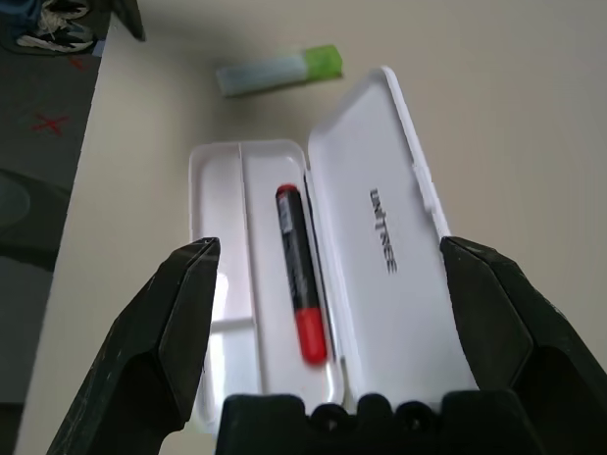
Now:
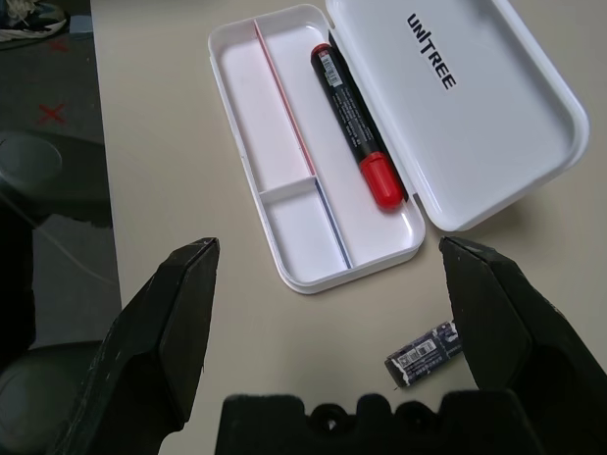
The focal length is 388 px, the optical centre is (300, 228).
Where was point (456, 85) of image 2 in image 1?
[397, 272]
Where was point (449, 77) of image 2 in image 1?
[393, 262]
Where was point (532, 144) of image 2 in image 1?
[446, 361]
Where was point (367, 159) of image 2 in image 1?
[302, 311]
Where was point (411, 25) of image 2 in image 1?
[372, 198]
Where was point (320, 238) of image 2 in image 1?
[243, 380]
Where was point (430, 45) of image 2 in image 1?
[384, 225]
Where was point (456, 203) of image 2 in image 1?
[376, 382]
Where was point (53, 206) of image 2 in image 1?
[8, 248]
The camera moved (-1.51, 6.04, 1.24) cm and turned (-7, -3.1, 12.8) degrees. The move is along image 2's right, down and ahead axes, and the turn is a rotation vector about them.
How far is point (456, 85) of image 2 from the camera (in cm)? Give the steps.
Match in image 1: (397, 272)
Lens distortion: small
Without the rotation = (397, 272) rotated by (7, 3.1, -12.8) degrees = (421, 200)
Shift in y = 200 − 85 = 115 px
Pixels from centre = 200 − 228 = -28 px
Depth = (focal length × move down − pixels from centre × move ahead) / shift = (388 × 6.04 − (-28) × 1.24) / 115 = (2343.52 − (-34.72)) / 115 = 2378.24 / 115 = 20.7 cm
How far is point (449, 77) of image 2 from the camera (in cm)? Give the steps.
Match in image 1: (393, 262)
Lens distortion: small
Without the rotation = (393, 262) rotated by (7, 3.1, -12.8) degrees = (415, 191)
Shift in y = 191 − 77 = 114 px
Pixels from centre = 191 − 228 = -37 px
Depth = (focal length × move down − pixels from centre × move ahead) / shift = (388 × 6.04 − (-37) × 1.24) / 114 = (2343.52 − (-45.88)) / 114 = 2389.4 / 114 = 21.0 cm
